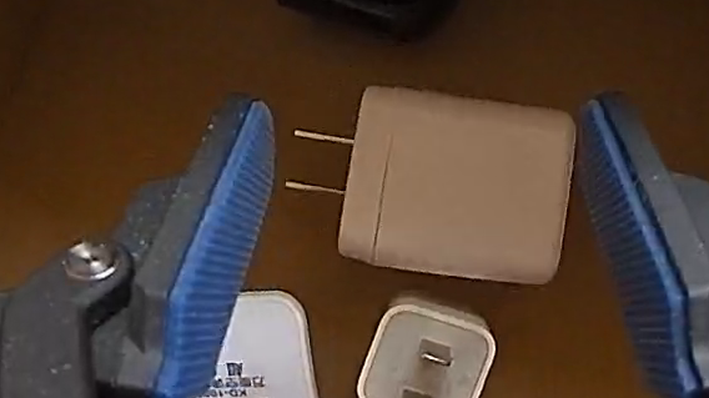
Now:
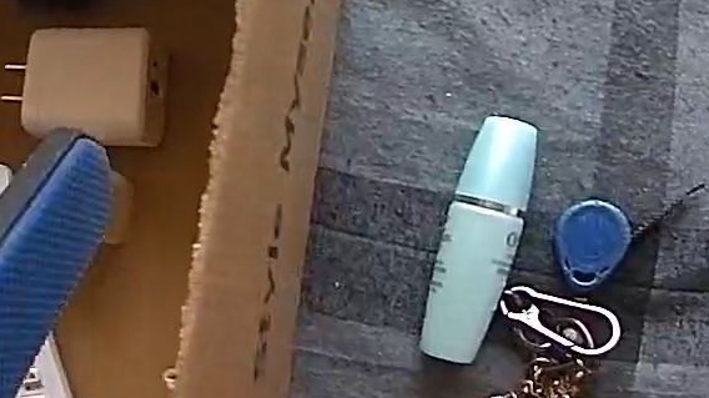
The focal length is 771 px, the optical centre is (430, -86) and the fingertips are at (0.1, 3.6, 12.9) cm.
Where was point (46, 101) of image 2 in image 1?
[396, 225]
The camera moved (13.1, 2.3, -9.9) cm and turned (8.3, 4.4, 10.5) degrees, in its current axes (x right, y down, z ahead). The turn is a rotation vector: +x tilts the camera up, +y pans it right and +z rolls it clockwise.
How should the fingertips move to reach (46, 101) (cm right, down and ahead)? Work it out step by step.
Match in image 1: (396, 225)
Lens distortion: too large to triangulate
Depth by eye ~ 24.5 cm
Right of the camera ~ -13.7 cm
Down from the camera ~ 6.7 cm
From the fingertips = (right, down, depth) - fingertips = (-13.7, 6.7, 24.5) - (0.1, 3.6, 12.9) = (-13.8, 3.1, 11.6) cm
Is that point where the fingertips would close? no
